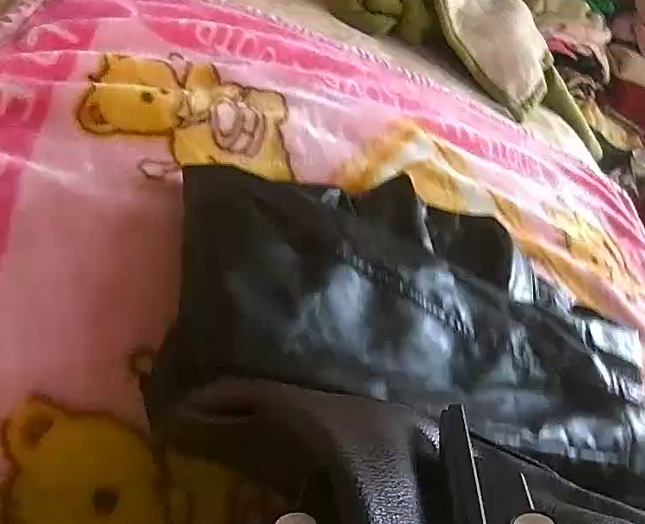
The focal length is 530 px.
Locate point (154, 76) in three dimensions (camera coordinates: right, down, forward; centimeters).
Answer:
(-16.4, -17.6, 46.8)

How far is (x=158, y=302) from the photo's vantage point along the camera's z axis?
31.3 cm

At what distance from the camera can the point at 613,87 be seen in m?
1.65

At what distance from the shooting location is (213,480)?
0.843ft

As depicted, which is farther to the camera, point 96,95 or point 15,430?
point 96,95

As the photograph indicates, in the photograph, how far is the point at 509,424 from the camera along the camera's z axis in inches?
12.73

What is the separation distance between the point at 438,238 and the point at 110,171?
11.29 inches

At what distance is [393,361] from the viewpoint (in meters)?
0.32

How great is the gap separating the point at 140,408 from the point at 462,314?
0.24 m

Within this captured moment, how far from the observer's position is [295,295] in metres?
0.31

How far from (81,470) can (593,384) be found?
0.38 metres

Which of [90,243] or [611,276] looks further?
[611,276]

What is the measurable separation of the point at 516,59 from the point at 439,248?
0.69m

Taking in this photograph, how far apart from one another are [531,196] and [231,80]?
0.45 m

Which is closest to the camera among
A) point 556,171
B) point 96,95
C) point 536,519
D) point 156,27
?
point 536,519

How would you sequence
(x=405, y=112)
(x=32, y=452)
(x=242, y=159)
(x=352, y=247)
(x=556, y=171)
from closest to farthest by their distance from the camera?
(x=32, y=452) < (x=352, y=247) < (x=242, y=159) < (x=405, y=112) < (x=556, y=171)

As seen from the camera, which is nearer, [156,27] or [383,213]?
[383,213]

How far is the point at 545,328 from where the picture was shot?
40.5 centimetres

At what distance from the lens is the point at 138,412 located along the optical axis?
10.35 inches

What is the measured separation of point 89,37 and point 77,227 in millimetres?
251

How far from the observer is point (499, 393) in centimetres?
35.4

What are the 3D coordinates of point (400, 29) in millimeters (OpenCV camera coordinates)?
(134, -444, 939)

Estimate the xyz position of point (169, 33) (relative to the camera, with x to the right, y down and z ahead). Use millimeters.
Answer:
(-173, -246, 524)
